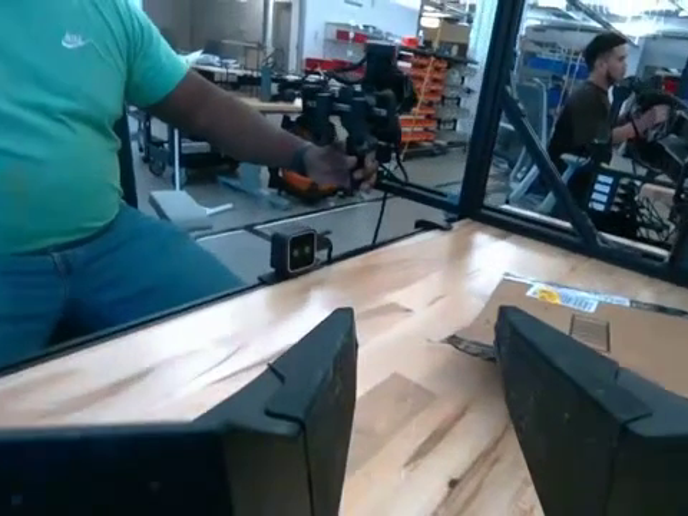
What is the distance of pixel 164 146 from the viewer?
151.59 inches

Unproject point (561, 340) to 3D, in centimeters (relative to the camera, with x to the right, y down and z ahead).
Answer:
(3.9, 1.5, 7.9)

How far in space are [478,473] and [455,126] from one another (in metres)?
5.28

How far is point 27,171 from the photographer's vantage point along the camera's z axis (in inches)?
22.84

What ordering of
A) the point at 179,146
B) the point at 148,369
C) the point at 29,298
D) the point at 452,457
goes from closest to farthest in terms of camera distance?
the point at 452,457
the point at 148,369
the point at 29,298
the point at 179,146

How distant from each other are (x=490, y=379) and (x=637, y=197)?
1.97 meters

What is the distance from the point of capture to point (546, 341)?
7.9cm

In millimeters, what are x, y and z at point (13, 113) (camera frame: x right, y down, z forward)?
(-369, -162, 555)

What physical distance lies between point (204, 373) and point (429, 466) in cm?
18.7

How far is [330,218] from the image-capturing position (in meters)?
3.21

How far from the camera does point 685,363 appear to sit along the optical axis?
38.6 cm

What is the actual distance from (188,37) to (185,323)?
4619mm

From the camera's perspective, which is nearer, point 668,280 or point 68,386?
point 68,386

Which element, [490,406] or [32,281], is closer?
[490,406]

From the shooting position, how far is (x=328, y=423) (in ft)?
0.25

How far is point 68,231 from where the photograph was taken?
0.65m

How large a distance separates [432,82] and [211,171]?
2.57 meters

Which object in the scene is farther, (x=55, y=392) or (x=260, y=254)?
(x=260, y=254)

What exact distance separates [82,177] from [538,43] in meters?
4.47

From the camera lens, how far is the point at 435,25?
477.5cm

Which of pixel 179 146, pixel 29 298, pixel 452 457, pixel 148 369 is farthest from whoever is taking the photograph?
pixel 179 146

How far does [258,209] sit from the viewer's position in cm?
328.1

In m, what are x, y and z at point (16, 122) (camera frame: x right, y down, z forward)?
(-0.369, -0.154, 0.559)
